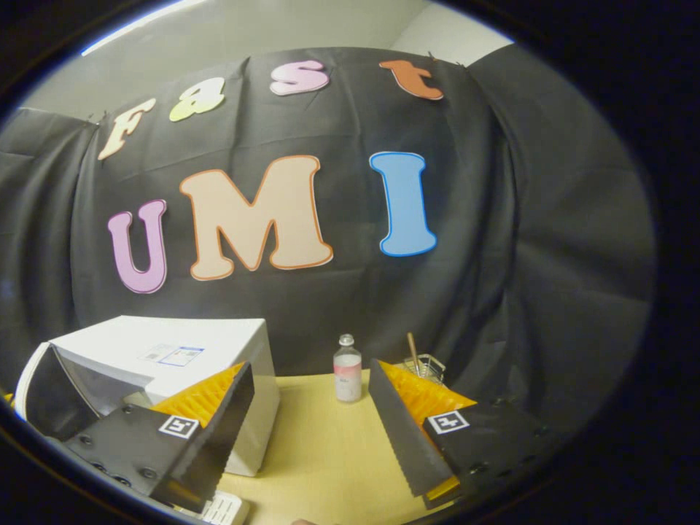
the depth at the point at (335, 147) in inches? Approximately 20.5 inches.
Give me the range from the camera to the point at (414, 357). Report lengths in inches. Approximately 18.8 inches.
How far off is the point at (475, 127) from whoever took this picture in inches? Approximately 22.5 inches.
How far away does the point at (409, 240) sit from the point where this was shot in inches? Approximately 21.9 inches.
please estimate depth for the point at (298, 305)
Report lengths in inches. Approximately 20.7 inches.
